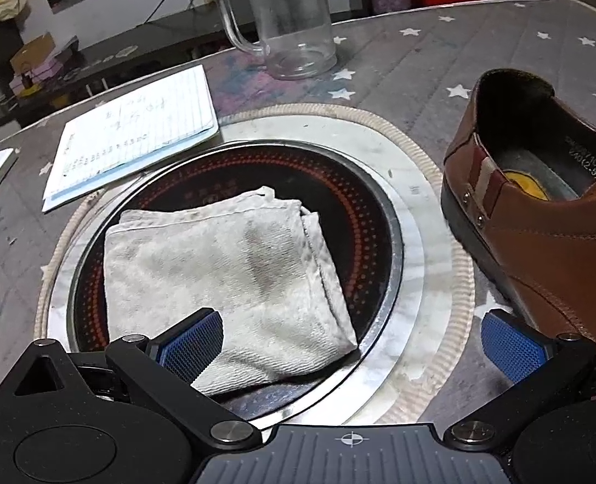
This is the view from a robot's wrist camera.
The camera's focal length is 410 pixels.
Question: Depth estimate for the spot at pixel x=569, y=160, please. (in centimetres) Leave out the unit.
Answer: 18.9

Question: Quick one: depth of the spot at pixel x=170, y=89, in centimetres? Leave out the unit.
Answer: 42.8

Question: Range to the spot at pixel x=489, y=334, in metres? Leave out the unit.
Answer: 0.123

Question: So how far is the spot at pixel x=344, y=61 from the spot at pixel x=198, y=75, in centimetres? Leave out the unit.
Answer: 16.8

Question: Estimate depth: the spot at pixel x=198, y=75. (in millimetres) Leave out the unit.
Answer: 434

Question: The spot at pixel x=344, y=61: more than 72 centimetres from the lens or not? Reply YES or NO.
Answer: NO.

